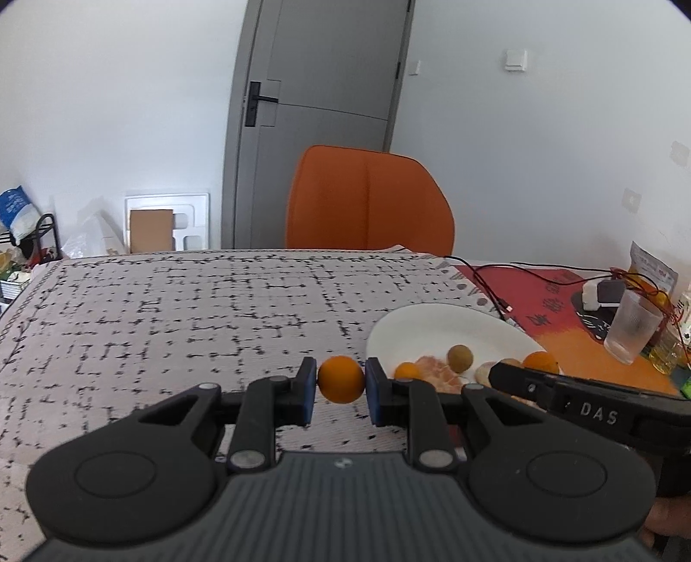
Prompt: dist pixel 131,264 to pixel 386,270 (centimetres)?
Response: 38.4 centimetres

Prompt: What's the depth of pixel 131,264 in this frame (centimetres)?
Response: 38.9 centimetres

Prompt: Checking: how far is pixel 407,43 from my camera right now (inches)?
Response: 54.2 inches

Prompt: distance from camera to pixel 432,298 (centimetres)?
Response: 43.6 centimetres

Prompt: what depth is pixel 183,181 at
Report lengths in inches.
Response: 56.1 inches

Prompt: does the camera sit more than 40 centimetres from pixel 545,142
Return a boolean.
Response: True

